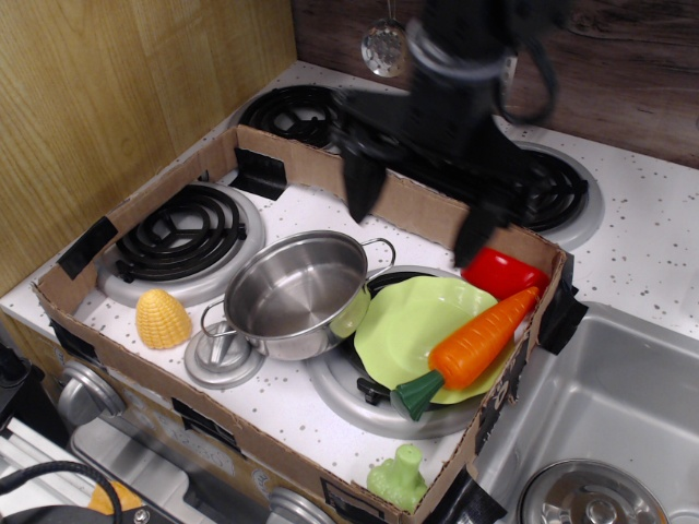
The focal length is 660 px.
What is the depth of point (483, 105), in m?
0.274
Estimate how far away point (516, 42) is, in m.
0.235
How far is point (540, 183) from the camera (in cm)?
27.9
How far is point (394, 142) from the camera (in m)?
0.313
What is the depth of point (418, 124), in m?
0.279
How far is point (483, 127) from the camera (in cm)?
29.7
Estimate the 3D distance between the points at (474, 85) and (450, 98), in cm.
1.6
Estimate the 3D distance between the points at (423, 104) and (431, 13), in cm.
3.7
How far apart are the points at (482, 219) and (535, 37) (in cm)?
8.2
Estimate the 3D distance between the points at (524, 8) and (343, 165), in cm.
11.7
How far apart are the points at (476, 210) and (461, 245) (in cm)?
2.6
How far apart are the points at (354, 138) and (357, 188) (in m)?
0.026
